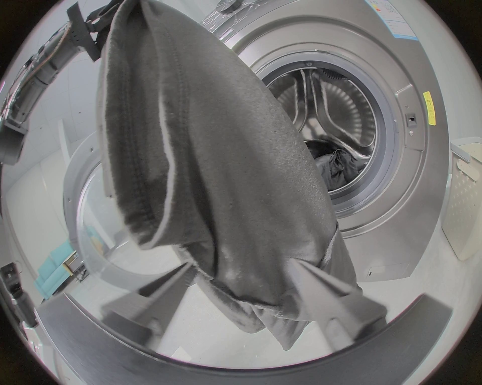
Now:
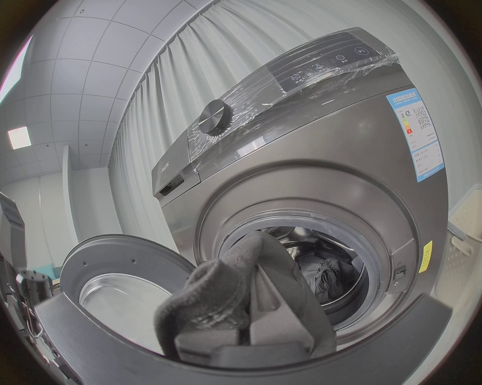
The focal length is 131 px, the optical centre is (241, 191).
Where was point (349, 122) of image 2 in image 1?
out of view
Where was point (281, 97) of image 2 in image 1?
out of view
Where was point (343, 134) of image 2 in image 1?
out of view
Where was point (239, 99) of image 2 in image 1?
out of view
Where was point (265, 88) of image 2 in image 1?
out of view
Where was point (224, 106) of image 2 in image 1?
out of view
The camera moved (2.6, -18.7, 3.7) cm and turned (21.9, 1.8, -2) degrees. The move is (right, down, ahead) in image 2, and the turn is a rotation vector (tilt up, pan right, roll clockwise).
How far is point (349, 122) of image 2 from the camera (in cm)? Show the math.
Match in image 1: out of view, so can't triangulate
Estimated depth ≈ 11.1 cm
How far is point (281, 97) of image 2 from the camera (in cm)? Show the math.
Match in image 1: out of view, so can't triangulate
Estimated depth ≈ 13.7 cm
